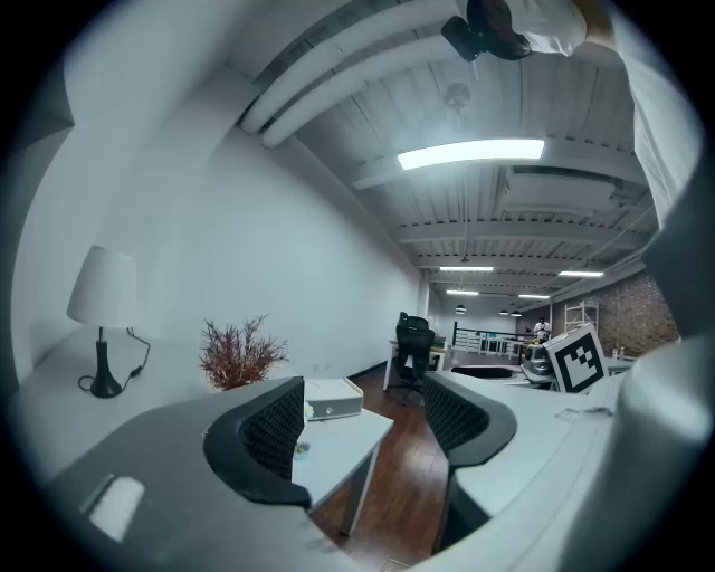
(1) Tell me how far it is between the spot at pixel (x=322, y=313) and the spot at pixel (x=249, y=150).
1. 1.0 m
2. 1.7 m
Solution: 2. 1.7 m
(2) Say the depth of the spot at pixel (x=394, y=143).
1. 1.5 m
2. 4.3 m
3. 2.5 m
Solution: 1. 1.5 m
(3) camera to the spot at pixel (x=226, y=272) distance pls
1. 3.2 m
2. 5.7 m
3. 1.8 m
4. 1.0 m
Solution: 4. 1.0 m
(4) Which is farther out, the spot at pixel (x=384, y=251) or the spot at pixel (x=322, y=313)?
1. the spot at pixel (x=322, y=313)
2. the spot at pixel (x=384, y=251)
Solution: 2. the spot at pixel (x=384, y=251)
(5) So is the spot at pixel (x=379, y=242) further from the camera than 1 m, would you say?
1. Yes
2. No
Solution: 1. Yes
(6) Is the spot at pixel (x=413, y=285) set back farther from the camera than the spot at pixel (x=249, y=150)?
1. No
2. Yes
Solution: 2. Yes
